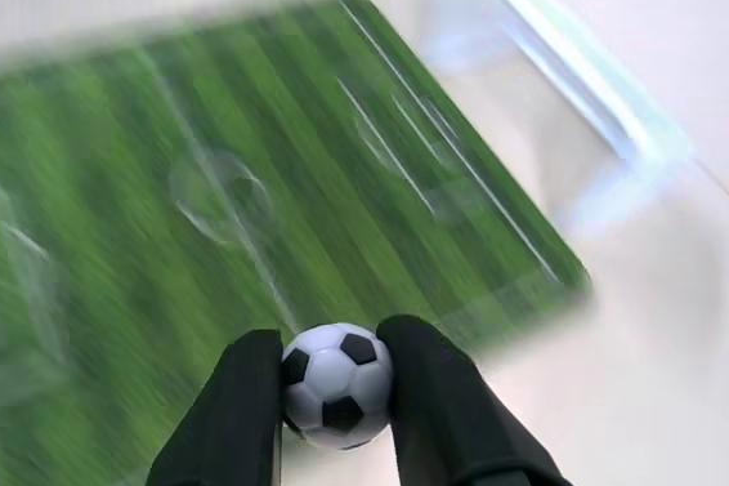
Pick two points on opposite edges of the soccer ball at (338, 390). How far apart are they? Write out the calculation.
Real span ≈ 2.1 cm
Edge pixels: (338, 324), (338, 449)
Span in pixels = 449 − 324 = 125 px
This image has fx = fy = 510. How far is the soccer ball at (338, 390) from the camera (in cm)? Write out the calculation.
Depth = focal length × real span / span in pixels = 510 × 2.1 / 125 = 8.6 cm
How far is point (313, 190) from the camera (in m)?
0.219
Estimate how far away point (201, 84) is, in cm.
23.4
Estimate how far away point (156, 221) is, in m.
0.200
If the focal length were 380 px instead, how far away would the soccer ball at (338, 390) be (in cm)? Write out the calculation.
Depth = focal length × real span / span in pixels = 380 × 2.1 / 125 = 6.4 cm
